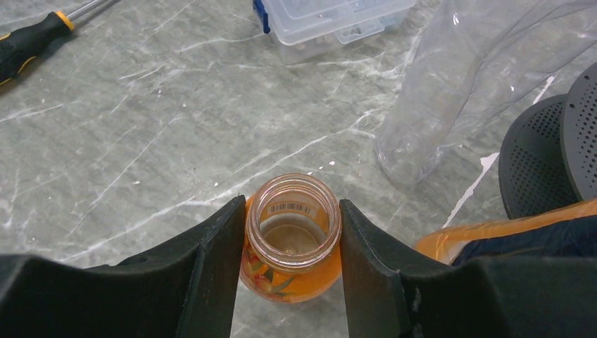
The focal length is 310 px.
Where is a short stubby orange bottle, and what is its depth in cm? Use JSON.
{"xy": [291, 267], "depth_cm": 12.1}
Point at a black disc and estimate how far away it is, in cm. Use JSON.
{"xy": [536, 188], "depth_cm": 23.2}
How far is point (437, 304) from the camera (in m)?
0.043
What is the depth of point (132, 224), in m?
0.229
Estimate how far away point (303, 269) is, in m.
0.122
